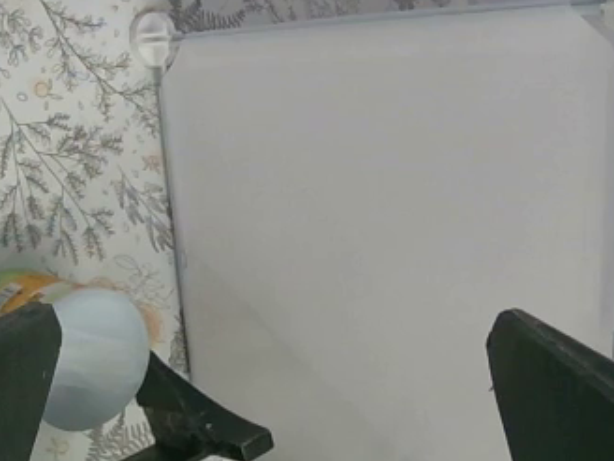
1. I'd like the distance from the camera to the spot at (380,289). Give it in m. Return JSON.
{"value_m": 0.407}
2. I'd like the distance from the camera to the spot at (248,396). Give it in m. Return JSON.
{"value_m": 0.504}
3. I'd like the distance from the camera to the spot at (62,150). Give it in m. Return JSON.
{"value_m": 0.442}
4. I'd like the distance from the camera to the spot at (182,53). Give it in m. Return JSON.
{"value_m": 0.468}
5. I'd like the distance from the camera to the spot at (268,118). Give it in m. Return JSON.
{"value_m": 0.432}
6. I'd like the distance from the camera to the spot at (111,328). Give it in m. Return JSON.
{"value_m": 0.381}
